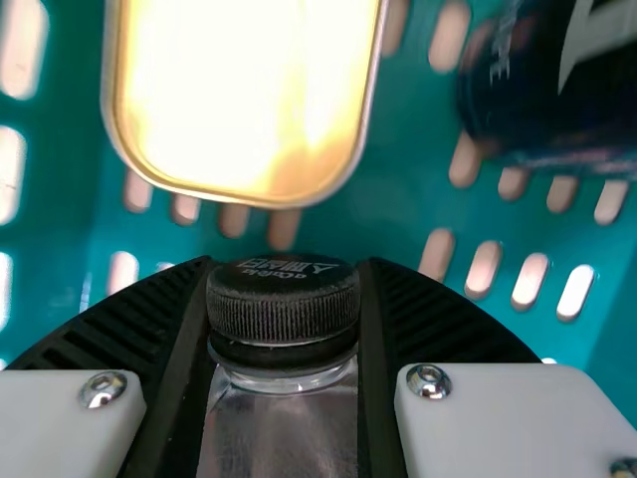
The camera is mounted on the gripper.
Q1. What depth would a depth sensor at the camera report for point (x=427, y=361)? Tell me briefly.
A1. About 0.080 metres.

Q2. What depth would a depth sensor at the camera report for point (x=297, y=336)? Tell me briefly.
A2. About 0.089 metres.

Q3. What depth would a depth sensor at the camera report for point (x=523, y=230)? Tell me briefly.
A3. About 0.138 metres.

